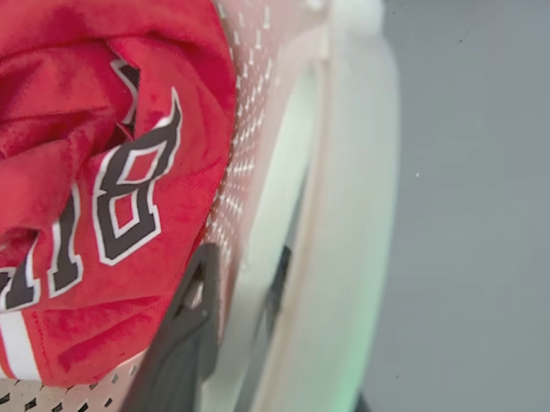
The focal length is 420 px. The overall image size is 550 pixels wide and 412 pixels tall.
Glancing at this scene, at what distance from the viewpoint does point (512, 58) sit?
1.553ft

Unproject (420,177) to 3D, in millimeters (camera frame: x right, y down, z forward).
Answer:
(155, -30, 473)

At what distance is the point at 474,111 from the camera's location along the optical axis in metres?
0.473

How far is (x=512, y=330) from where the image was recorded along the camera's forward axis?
445mm

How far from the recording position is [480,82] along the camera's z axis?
47.5cm

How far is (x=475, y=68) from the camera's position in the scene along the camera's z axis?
475 mm

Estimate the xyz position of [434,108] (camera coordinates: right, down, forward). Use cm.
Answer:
(16.8, -10.4, 47.2)

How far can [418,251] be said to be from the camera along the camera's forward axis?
1.504ft

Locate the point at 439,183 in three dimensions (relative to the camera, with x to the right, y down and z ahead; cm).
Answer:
(17.3, -2.3, 46.9)

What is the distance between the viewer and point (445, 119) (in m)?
0.472

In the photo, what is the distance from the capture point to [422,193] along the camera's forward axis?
472 millimetres

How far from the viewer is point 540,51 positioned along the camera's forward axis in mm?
481
